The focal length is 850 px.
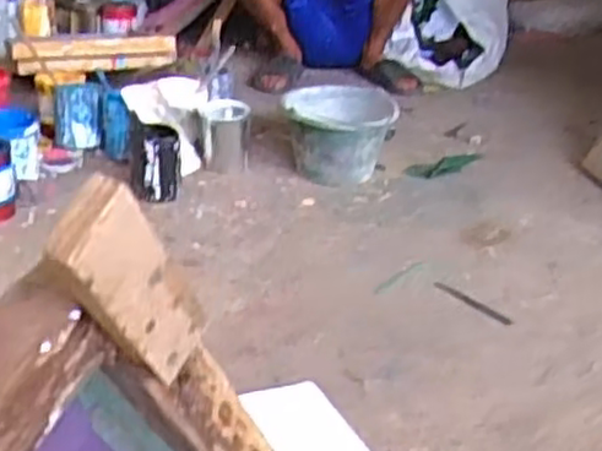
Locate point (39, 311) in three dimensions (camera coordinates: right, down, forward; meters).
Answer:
(-0.085, 0.028, 0.276)

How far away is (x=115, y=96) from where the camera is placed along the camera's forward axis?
1.680 meters

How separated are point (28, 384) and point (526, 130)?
5.540ft

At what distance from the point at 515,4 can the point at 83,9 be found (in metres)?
1.196

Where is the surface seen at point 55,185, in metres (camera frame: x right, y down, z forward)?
(-0.461, -0.075, 1.598)

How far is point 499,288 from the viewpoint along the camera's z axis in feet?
4.451

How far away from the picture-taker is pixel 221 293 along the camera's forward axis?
4.289 ft

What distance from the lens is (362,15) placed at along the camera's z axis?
2042 mm

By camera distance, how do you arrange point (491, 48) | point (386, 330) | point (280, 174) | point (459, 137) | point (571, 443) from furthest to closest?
1. point (491, 48)
2. point (459, 137)
3. point (280, 174)
4. point (386, 330)
5. point (571, 443)

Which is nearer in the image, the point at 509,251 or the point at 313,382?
the point at 313,382

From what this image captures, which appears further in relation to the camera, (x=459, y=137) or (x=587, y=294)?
(x=459, y=137)

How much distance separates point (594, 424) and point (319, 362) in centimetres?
36.1

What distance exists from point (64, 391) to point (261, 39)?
1893 millimetres

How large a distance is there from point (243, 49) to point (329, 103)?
53.9 cm

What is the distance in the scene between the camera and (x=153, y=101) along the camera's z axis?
5.286 feet

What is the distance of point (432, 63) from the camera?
2.128 meters

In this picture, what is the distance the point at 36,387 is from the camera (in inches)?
10.77

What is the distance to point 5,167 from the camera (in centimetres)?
146.1

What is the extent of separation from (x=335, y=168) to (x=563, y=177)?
0.433m

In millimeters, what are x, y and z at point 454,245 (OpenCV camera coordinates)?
(261, 34, 1460)

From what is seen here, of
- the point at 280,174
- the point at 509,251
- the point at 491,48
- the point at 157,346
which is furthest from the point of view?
the point at 491,48

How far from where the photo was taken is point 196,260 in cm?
140.2

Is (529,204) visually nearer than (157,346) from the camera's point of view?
No
